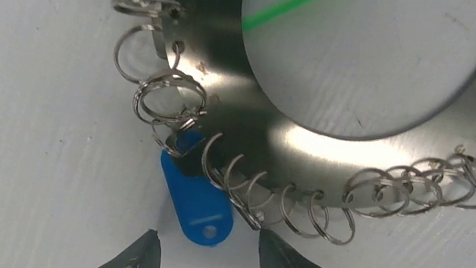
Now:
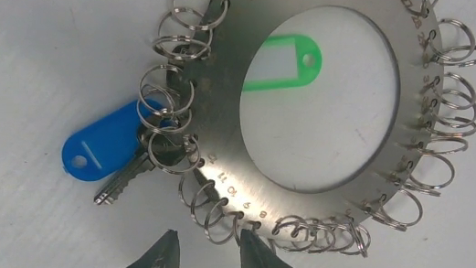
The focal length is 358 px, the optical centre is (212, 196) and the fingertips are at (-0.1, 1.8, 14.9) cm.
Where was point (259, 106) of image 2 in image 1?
[273, 36]
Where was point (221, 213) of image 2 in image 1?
[268, 189]
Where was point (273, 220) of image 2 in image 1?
[341, 184]
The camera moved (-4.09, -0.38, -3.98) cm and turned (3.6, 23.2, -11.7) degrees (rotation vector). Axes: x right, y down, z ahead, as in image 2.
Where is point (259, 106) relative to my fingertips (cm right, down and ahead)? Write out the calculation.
Match in image 1: (273, 36)
Lens distortion: small
Corrected for the turn = (273, 36) rotated by (-3.6, -23.2, 11.7) degrees = (156, 63)
Disparity in x = 156 - 259 = -103 px
Pixels from centre = 156 - 212 = -56 px
Depth = (focal length · move right - pixels from centre · move ahead) / disparity = (358 · (-4.09) - (-56) · (-3.98)) / (-103) = (-1464.22 - 222.88) / (-103) = -1687.1 / (-103) = 16.4 cm
Right of the camera = (x - centre x) · depth / focal length = (259 - 212) · 16.4 / 358 = 2.2 cm
Down from the camera = (y - centre y) · depth / focal length = (106 - 196) · 16.4 / 358 = -4.1 cm
Offset = (right, down, depth) - fingertips = (2.2, -4.1, 16.4) - (-0.1, 1.8, 14.9) = (2.3, -5.9, 1.5) cm
Between the fingers? no
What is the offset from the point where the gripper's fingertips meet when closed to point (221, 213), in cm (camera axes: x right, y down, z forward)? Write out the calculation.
Match in image 1: (268, 189)
Lens distortion: small
Corrected for the turn = (268, 189) rotated by (-3.6, -23.2, 11.7) degrees = (120, 208)
Disparity in x = 120 - 221 = -101 px
Pixels from centre = 120 - 212 = -92 px
Depth = (focal length · move right - pixels from centre · move ahead) / disparity = (358 · (-4.09) - (-92) · (-3.98)) / (-101) = (-1464.22 - 366.16) / (-101) = -1830.38 / (-101) = 18.1 cm
Right of the camera = (x - centre x) · depth / focal length = (221 - 212) · 18.1 / 358 = 0.5 cm
Down from the camera = (y - centre y) · depth / focal length = (213 - 196) · 18.1 / 358 = 0.9 cm
Offset = (right, down, depth) - fingertips = (0.5, 0.9, 18.1) - (-0.1, 1.8, 14.9) = (0.6, -0.9, 3.2) cm
Between the fingers? no
